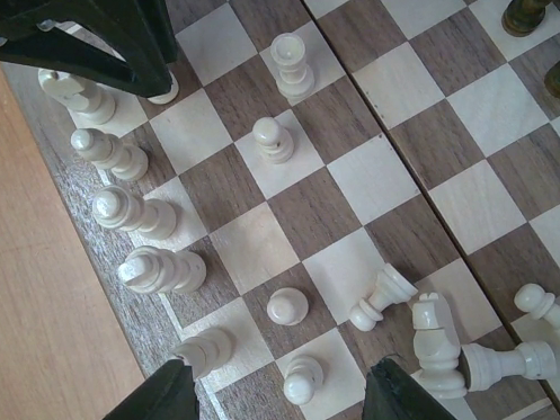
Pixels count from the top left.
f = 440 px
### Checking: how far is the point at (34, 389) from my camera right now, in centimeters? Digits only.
22.0

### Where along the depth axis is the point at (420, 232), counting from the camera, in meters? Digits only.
0.182

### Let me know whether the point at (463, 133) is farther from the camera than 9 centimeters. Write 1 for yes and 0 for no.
1

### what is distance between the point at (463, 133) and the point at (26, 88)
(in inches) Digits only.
8.2

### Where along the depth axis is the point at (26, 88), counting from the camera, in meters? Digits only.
0.219

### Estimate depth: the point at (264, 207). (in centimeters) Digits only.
19.3

